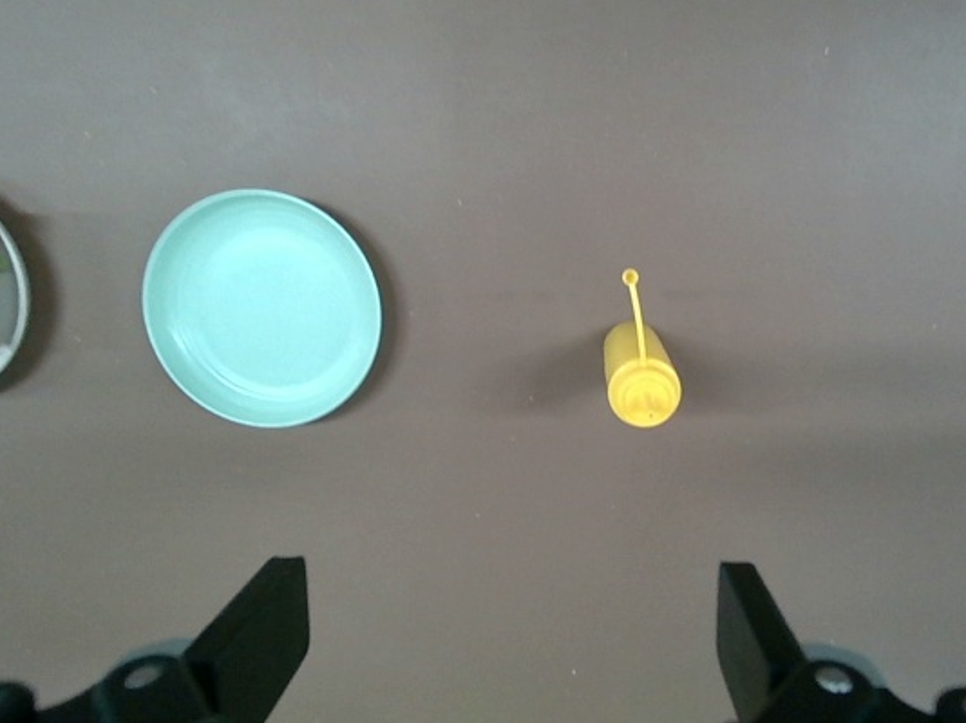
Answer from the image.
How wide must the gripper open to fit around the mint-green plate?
199 mm
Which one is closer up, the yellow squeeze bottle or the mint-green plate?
the yellow squeeze bottle
